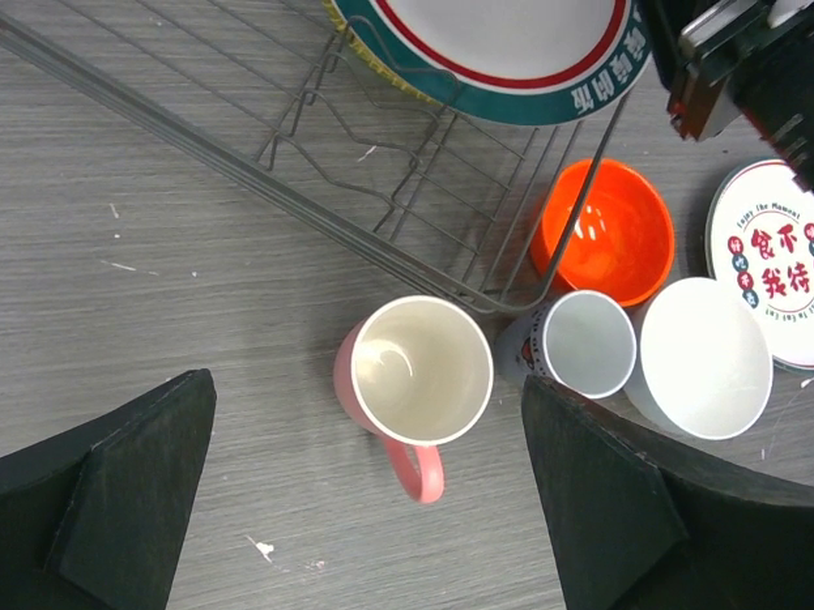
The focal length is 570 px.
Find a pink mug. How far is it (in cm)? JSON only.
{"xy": [425, 372], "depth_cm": 38.8}
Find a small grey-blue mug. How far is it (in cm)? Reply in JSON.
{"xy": [587, 342], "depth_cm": 37.5}
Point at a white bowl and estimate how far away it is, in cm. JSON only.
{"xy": [702, 357], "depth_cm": 43.0}
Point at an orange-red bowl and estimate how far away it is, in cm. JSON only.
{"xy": [604, 234], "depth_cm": 44.1}
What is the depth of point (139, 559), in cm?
10.4
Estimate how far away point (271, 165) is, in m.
0.407
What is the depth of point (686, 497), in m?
0.072
